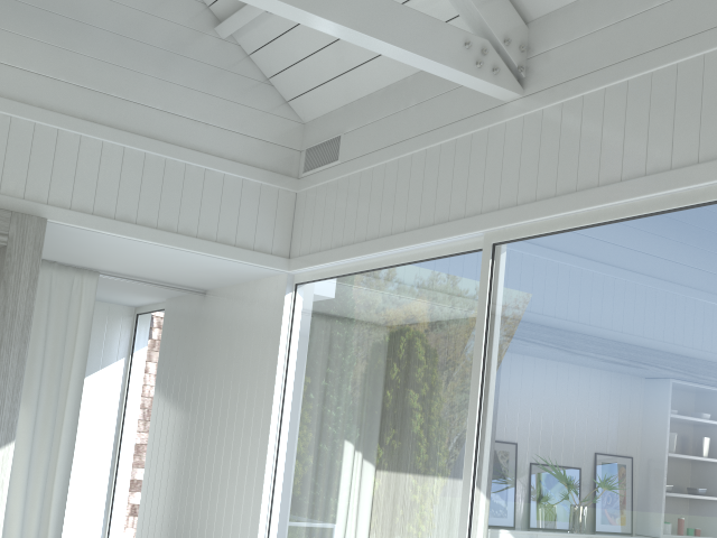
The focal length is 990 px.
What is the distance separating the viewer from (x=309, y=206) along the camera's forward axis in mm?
6690

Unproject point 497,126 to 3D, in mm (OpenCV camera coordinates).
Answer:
(720, -734, 5121)

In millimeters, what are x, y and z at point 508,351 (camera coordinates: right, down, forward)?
(727, 400, 4756)

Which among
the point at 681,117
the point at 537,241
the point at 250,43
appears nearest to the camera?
the point at 681,117

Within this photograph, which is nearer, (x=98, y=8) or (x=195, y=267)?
(x=98, y=8)

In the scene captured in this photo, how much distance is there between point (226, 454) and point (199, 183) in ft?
6.45

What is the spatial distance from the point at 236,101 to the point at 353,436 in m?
2.41

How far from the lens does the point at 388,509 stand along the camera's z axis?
5406mm

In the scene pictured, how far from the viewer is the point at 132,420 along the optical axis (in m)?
9.26

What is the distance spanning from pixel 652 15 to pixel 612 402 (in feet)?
5.57

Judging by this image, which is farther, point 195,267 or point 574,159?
point 195,267

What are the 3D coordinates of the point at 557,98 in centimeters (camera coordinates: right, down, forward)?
(95, -82, 476)

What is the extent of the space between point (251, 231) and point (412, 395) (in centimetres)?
186

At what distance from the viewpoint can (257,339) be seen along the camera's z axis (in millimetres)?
6997

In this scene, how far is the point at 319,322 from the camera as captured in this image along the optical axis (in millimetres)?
6435

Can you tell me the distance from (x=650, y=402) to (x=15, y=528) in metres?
4.80

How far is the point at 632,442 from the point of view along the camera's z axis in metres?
3.99

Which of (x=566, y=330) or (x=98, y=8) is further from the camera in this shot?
(x=98, y=8)

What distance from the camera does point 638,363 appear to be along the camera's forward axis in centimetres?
405

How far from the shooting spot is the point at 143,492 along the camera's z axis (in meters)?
8.24

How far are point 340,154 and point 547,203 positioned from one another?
6.88 feet

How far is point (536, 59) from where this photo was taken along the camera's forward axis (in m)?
4.96

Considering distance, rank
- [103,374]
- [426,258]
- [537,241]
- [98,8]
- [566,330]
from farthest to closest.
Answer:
[103,374], [98,8], [426,258], [537,241], [566,330]
